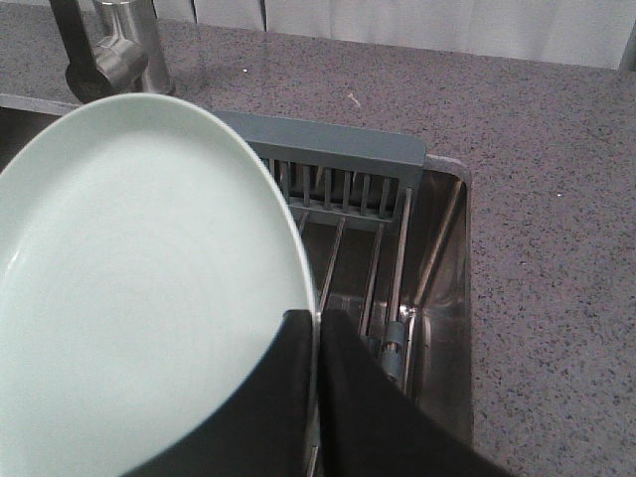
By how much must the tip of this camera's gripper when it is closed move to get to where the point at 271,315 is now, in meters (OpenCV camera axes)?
(-0.014, -0.001, 0.028)

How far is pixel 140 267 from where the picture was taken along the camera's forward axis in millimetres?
179

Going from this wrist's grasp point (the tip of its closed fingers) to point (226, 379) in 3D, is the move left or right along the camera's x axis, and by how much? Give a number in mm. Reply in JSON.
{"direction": "left", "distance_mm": 29}

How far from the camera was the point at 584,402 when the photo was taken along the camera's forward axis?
0.849ft

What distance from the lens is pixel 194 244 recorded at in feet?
0.552

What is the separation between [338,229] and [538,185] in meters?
0.165

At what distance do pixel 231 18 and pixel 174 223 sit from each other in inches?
17.24

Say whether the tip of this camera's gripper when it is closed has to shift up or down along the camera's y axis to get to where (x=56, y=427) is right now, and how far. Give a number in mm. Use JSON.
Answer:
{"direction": "down", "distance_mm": 44}

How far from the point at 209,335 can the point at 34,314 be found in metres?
0.088

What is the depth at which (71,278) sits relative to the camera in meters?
0.196

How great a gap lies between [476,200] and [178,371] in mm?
271

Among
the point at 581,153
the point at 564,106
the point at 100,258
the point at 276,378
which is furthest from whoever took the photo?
the point at 564,106

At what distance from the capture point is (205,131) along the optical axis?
0.562 feet

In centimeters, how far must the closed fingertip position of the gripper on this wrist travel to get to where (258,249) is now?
4.4

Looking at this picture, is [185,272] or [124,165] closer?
[185,272]

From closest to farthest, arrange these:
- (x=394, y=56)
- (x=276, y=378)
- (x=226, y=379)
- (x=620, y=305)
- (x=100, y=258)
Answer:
(x=276, y=378) < (x=226, y=379) < (x=100, y=258) < (x=620, y=305) < (x=394, y=56)

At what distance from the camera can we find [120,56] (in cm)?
39.5

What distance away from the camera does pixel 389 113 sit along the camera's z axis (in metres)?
0.443

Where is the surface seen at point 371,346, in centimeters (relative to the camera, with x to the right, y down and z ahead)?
(3.2, 7.8, 30.2)

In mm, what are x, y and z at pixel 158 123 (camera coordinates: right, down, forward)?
(-59, -35, 184)

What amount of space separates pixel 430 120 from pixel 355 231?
118mm

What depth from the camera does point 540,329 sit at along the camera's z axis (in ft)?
0.952

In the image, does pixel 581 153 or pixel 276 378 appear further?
pixel 581 153

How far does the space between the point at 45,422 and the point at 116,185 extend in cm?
9.0

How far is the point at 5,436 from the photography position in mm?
179

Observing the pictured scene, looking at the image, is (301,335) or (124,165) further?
(124,165)

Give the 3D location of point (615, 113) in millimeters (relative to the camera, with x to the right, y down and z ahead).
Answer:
(261, -92, 440)
